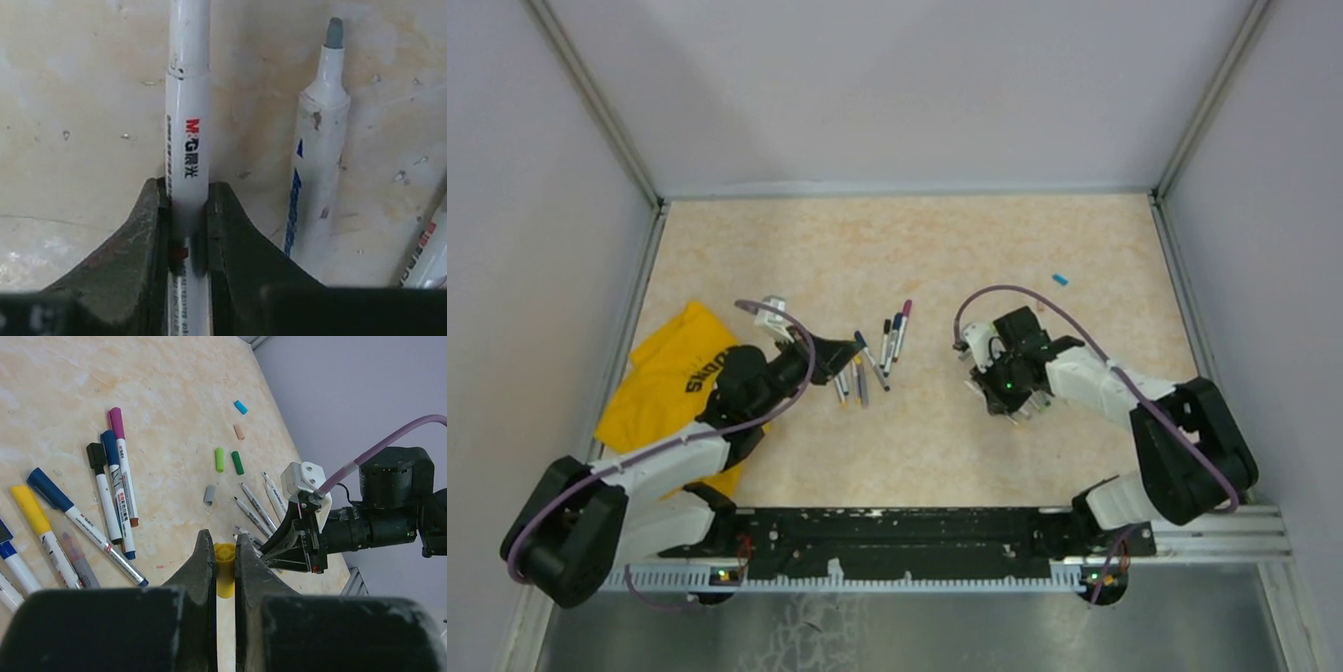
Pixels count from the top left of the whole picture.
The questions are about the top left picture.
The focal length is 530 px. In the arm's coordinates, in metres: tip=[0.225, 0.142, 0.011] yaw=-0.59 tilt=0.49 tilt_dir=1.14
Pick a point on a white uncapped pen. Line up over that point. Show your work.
White uncapped pen: pixel (188, 123)
Spot straight below the gripper: (196, 186)
Gap right in the image ≈ 0.001 m
Gap up in the image ≈ 0.029 m
Image right, in the arm's axes = (cos(yaw), sin(yaw)) = (cos(-0.59), sin(-0.59)) = (0.831, -0.556)
Image up, in the arm's axes = (-sin(yaw), cos(yaw)) = (0.556, 0.831)
Move = gap right × image right + gap up × image up = 0.001 × (0.831, -0.556) + 0.029 × (0.556, 0.831) = (0.017, 0.024) m
Goal = tip + move = (0.225, 0.142) + (0.017, 0.024) = (0.242, 0.166) m
Distance to move = √(0.017² + 0.024²) = 0.029 m
Lined up to begin with (within 0.02 m)? 0.029 ≥ 0.02, so no
